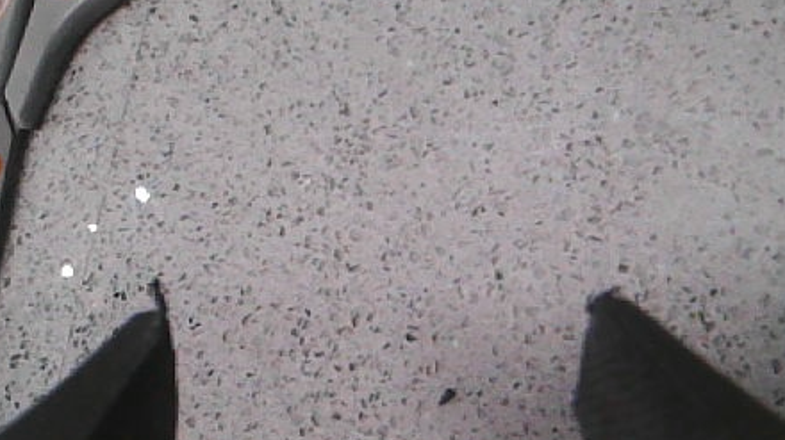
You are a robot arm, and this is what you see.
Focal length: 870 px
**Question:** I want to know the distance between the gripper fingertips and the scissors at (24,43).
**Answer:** About 230 millimeters.

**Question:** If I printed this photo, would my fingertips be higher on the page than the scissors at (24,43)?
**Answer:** No.

